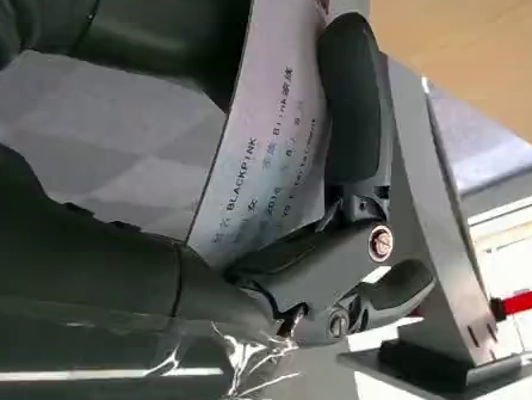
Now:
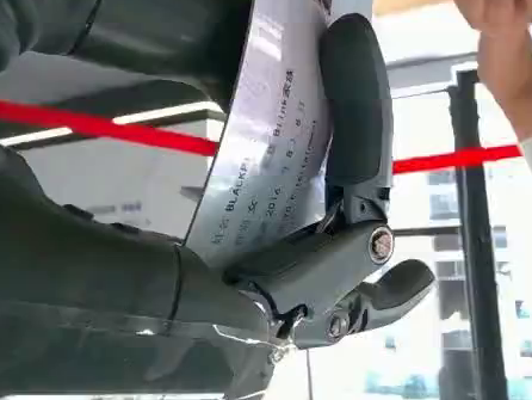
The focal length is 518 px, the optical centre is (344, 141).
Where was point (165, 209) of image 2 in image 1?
[307, 367]
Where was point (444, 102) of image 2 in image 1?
out of view
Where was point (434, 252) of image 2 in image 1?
out of view
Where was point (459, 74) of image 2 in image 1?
out of view
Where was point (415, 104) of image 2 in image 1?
out of view
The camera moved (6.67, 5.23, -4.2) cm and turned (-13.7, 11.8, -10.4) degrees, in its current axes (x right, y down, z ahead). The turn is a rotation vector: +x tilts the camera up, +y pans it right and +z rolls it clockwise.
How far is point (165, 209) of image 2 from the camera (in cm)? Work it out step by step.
Match in image 1: (307, 367)
Lens distortion: small
Corrected for the turn = (307, 367) rotated by (13.7, -11.8, 10.4) degrees = (174, 218)
Shift in x = 174 - 165 = 9 px, too small to triangulate
Estimated depth ≈ 295.6 cm
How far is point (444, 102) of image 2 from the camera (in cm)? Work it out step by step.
Match in image 1: out of view, so can't triangulate
Estimated depth ≈ 373.1 cm
